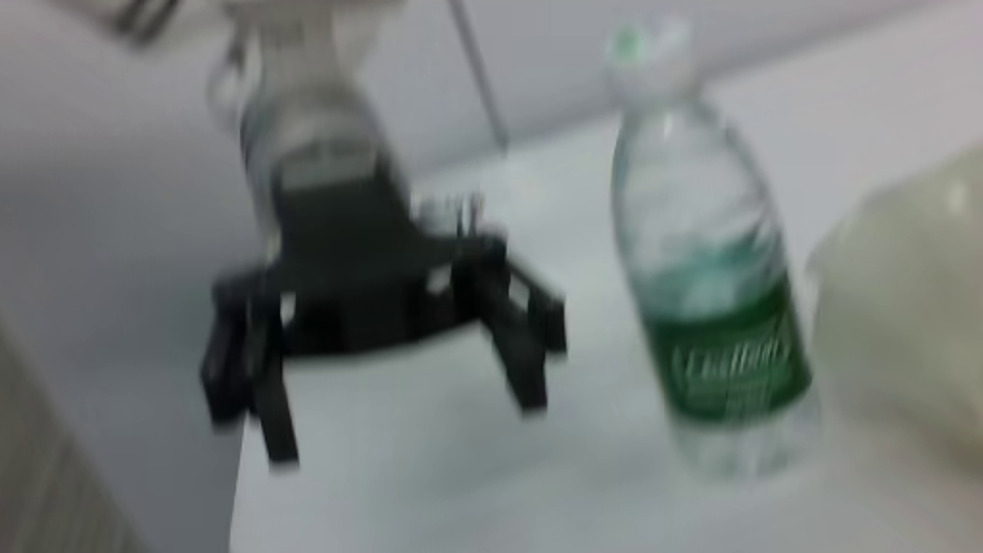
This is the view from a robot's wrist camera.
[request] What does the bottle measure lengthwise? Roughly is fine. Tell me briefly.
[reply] Around 18cm long.
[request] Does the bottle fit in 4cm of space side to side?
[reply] no
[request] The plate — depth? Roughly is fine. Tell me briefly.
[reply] 49cm from the camera.
